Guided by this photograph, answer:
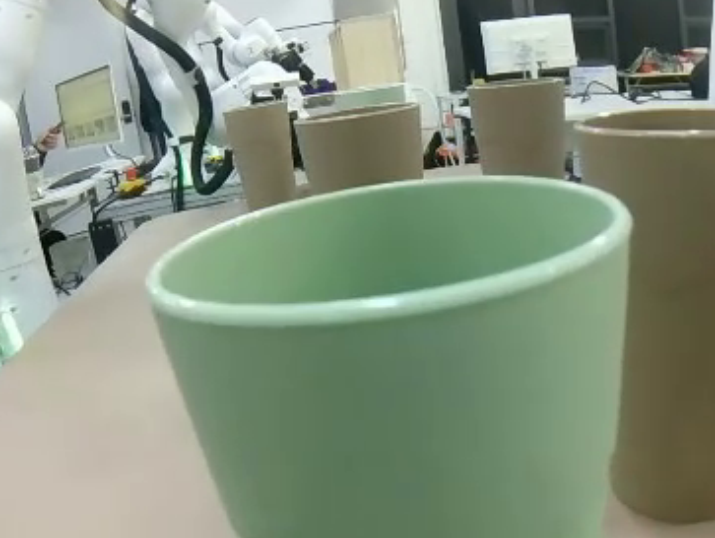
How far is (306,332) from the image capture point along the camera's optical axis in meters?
0.077

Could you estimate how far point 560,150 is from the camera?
1.970 feet

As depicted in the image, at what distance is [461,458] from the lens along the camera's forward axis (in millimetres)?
83

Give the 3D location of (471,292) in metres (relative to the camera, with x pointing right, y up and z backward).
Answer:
(0.012, -0.002, -0.076)

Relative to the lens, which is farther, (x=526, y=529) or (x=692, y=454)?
(x=692, y=454)

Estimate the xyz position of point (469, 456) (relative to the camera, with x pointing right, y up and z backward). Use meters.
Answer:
(0.013, -0.022, -0.083)

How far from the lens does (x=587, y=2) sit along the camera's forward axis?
5.379m

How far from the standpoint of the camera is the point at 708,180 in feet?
0.686

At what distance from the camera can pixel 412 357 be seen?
7.7 cm

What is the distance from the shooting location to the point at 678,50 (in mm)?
5471

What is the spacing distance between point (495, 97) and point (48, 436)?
1.443 ft

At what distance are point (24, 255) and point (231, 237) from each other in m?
0.942

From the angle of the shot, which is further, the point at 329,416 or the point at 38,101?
the point at 38,101

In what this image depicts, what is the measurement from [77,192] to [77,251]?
271 millimetres

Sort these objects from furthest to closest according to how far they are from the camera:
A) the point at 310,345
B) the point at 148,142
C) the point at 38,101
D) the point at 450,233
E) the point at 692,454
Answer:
1. the point at 38,101
2. the point at 148,142
3. the point at 692,454
4. the point at 450,233
5. the point at 310,345

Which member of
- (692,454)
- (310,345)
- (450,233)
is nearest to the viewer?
(310,345)

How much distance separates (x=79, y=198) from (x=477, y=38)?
12.912 feet

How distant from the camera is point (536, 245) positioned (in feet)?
0.432

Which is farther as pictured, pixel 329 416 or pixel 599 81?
pixel 599 81

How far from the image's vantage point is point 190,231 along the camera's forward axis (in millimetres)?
1022

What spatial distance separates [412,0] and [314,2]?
0.784m

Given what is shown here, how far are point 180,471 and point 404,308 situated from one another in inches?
13.10

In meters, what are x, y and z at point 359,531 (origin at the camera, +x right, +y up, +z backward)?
(0.000, -0.034, -0.088)
